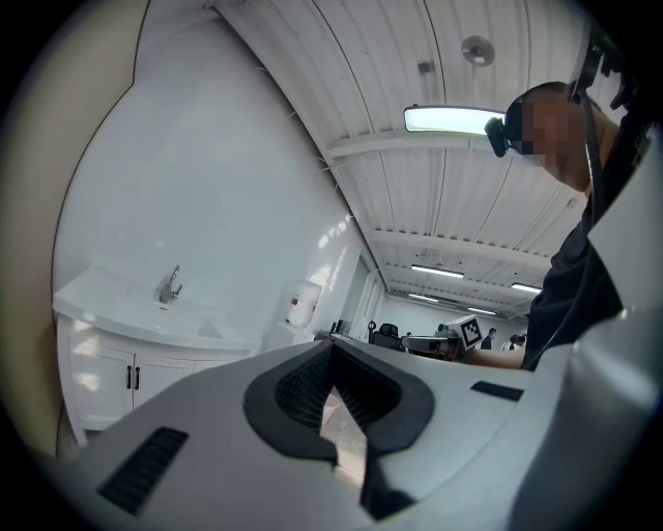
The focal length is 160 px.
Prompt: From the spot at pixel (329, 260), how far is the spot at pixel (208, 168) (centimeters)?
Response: Roughly 189.5 centimeters.

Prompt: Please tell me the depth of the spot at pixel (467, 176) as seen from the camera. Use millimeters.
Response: Roughly 1339 millimeters.

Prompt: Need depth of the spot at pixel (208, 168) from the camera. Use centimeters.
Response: 82.4 centimeters from the camera.

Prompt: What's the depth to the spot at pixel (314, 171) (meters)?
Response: That's 1.761 meters.

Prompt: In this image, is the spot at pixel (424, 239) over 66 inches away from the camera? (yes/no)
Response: yes

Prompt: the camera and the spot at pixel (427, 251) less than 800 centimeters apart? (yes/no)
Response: yes

